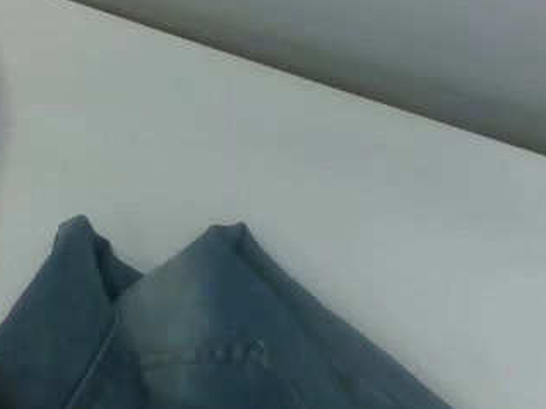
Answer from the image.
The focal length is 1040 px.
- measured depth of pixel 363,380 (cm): 49
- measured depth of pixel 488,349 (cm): 51
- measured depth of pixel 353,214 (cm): 55
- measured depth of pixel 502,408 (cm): 49
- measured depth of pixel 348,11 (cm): 60
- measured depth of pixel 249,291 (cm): 52
